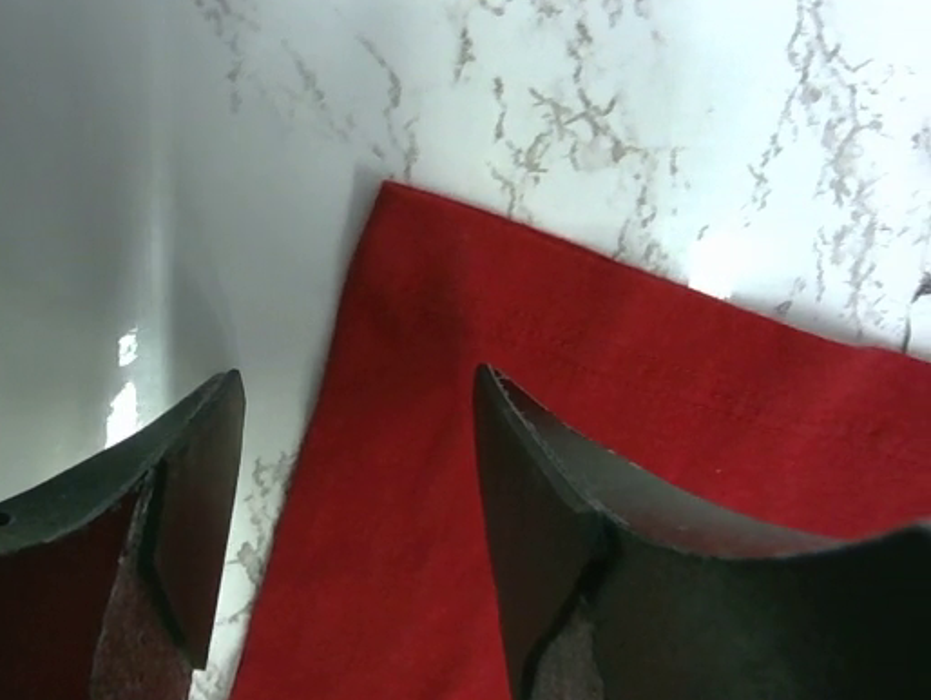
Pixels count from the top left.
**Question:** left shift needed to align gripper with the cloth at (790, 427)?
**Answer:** Nope.

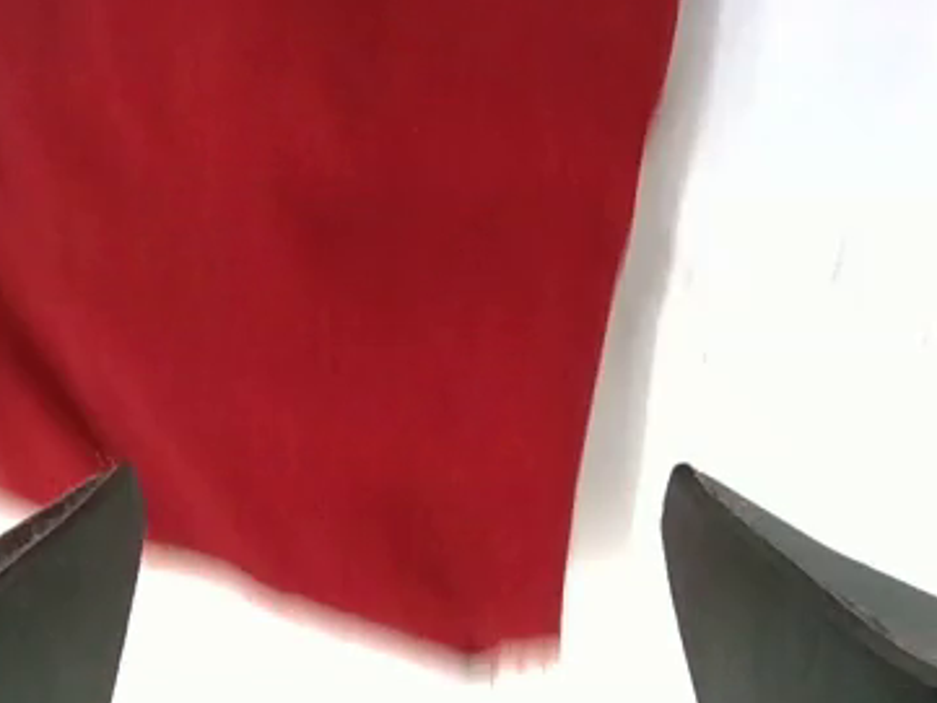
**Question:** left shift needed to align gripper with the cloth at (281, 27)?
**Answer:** Yep.

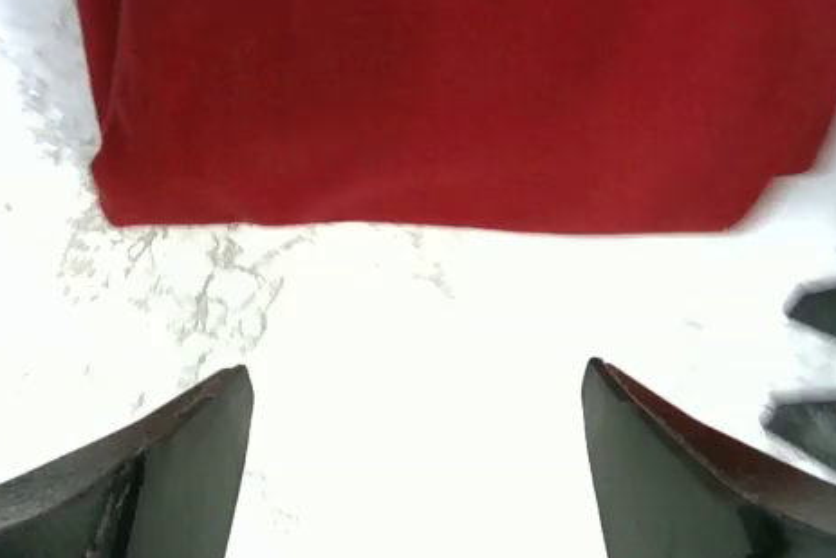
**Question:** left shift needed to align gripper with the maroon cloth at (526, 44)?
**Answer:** Nope.

